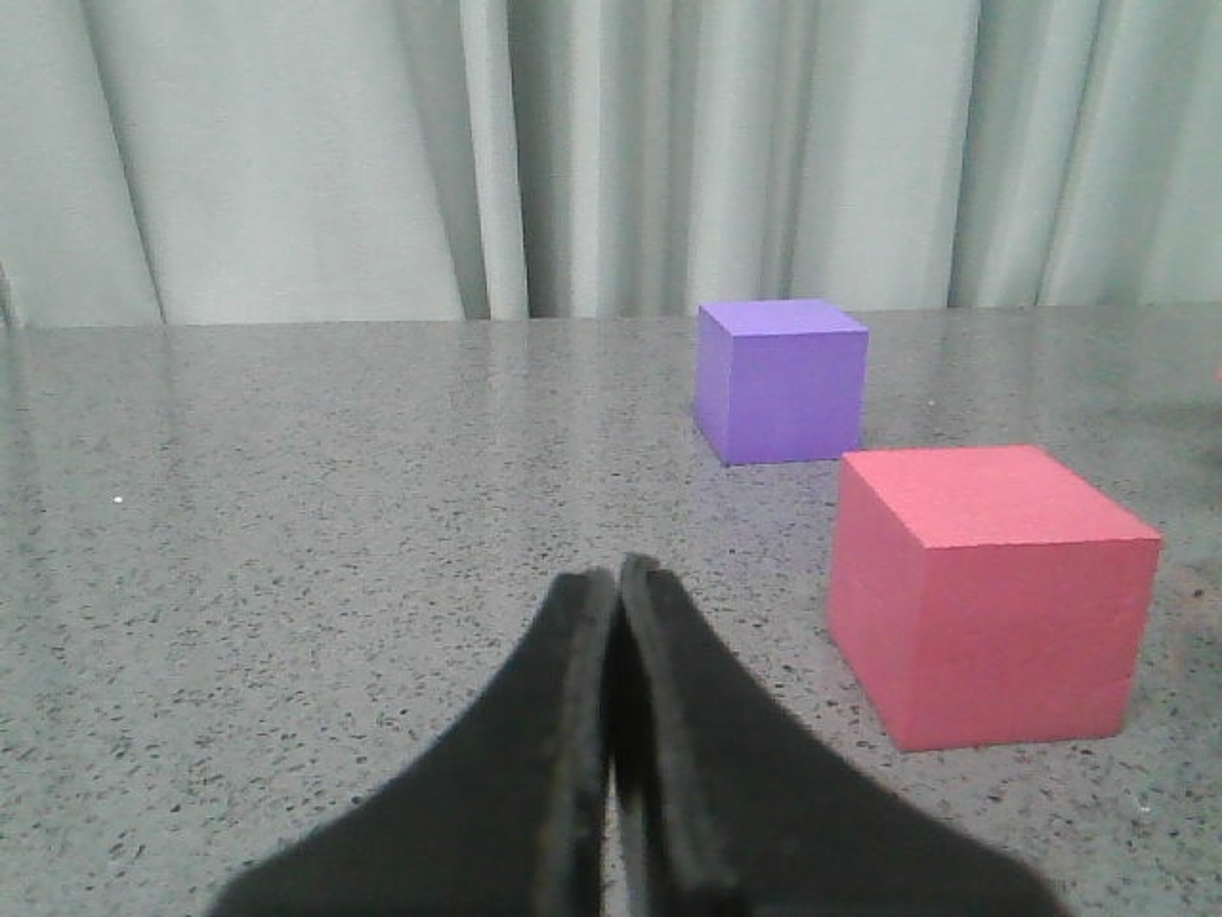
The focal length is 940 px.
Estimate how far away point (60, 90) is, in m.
0.56
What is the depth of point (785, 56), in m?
0.64
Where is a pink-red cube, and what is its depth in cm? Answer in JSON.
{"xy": [982, 593], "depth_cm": 23.2}
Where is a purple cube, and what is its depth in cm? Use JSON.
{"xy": [781, 379], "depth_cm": 40.6}
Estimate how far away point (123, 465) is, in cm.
41.6
